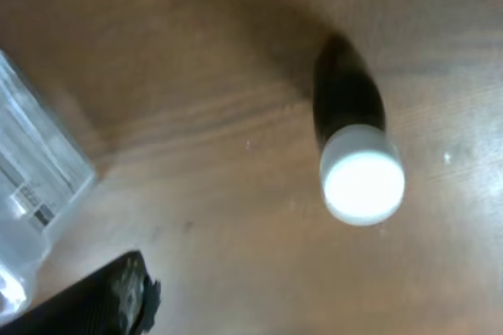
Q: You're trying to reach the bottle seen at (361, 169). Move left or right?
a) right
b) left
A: a
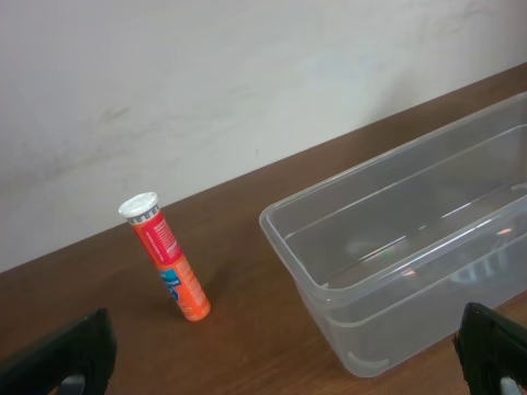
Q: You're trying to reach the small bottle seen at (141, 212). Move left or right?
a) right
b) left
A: b
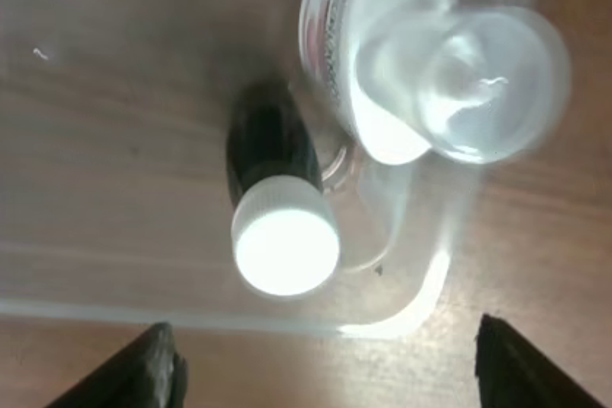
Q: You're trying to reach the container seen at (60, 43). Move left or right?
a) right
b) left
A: b
